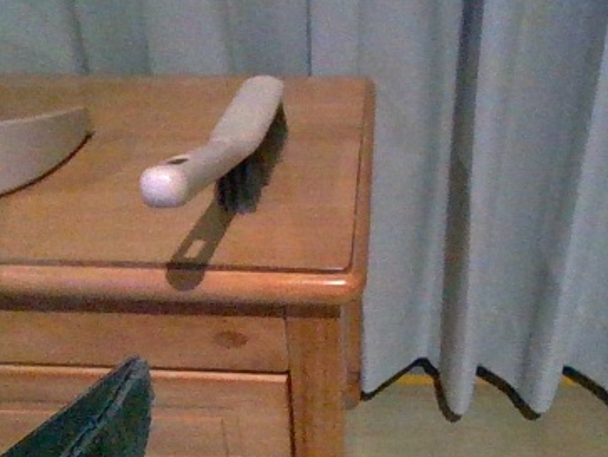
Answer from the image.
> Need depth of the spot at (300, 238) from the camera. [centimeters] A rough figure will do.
It's about 48 cm away.
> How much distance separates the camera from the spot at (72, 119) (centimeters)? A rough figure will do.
I'd say 61 cm.
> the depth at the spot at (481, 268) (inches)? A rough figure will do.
35 in from the camera.
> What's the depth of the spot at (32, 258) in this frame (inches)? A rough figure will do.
Roughly 19 in from the viewpoint.
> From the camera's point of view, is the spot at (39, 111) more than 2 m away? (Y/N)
N
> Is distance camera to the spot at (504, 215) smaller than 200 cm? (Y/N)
Y
